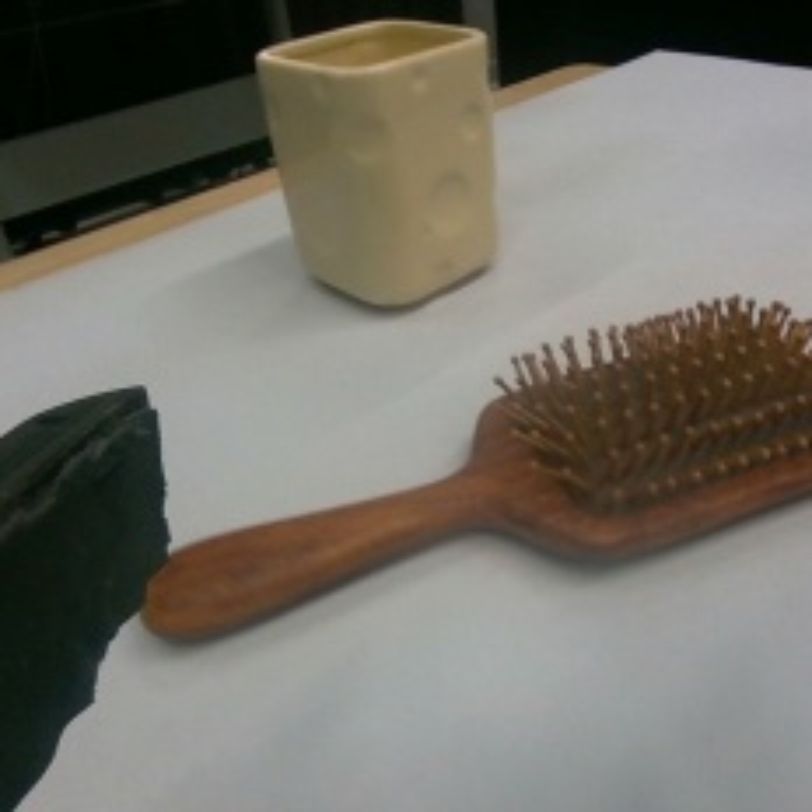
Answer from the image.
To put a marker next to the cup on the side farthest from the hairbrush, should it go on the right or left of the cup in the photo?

left

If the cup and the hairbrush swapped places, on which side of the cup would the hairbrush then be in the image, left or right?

left

